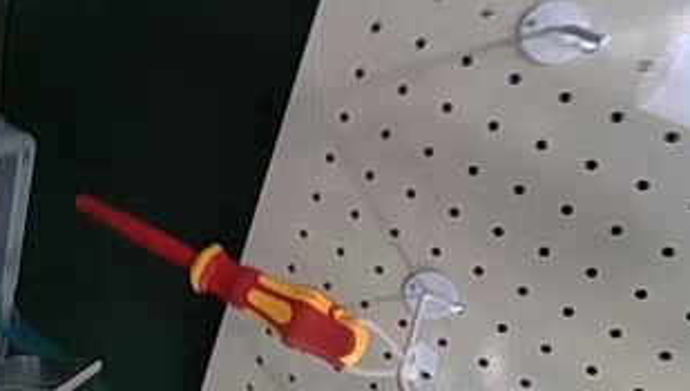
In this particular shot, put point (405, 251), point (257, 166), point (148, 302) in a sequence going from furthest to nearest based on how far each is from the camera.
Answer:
point (148, 302) → point (257, 166) → point (405, 251)

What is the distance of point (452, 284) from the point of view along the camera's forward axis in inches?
12.49

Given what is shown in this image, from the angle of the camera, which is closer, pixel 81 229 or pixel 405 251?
pixel 405 251

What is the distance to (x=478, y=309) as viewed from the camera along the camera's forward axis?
31.7 cm

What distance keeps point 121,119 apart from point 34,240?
6.40 inches

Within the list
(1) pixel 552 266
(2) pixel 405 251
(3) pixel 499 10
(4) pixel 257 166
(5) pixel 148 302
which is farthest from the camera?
(5) pixel 148 302

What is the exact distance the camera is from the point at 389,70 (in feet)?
0.976

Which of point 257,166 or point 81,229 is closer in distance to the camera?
point 257,166

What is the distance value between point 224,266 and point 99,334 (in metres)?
0.269

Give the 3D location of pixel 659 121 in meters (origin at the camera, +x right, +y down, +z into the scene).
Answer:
(0.169, -0.040, 0.261)

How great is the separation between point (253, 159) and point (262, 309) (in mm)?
142

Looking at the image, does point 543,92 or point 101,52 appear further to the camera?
point 101,52

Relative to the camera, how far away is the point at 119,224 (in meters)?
0.275

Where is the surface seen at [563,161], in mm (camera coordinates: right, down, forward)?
(126, -19, 280)

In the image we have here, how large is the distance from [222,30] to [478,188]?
21.1cm

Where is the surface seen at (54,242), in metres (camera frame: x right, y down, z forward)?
(-0.267, 0.043, 0.441)

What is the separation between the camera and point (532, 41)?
0.268 metres

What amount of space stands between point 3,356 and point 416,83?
1.074ft

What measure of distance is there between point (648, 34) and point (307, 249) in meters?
0.241

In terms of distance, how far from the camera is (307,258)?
1.136 feet

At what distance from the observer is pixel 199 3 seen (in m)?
0.345

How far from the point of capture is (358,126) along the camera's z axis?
312 mm

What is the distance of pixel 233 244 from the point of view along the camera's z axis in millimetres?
383
